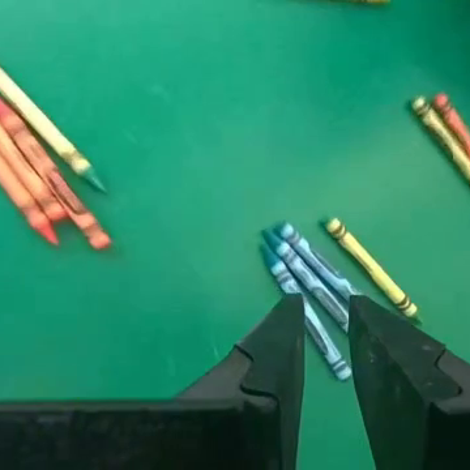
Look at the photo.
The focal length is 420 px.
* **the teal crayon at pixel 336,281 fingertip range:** 14.0cm
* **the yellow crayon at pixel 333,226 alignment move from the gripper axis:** right 1.5cm, then down 2.4cm
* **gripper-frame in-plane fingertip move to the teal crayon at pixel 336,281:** right 1.7cm, then down 5.3cm
